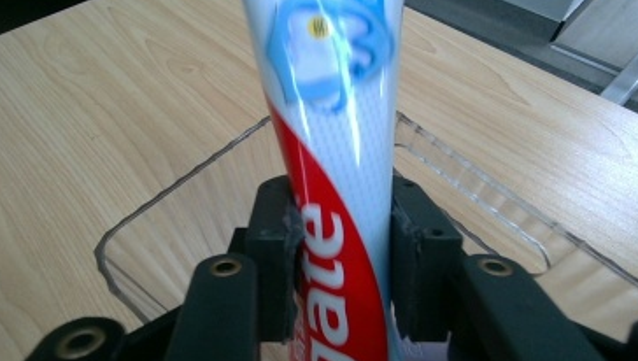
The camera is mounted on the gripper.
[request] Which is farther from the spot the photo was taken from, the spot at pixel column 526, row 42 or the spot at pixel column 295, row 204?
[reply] the spot at pixel column 526, row 42
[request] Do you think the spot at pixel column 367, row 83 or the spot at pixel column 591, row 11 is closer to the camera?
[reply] the spot at pixel column 367, row 83
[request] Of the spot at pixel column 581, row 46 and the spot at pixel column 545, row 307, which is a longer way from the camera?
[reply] the spot at pixel column 581, row 46
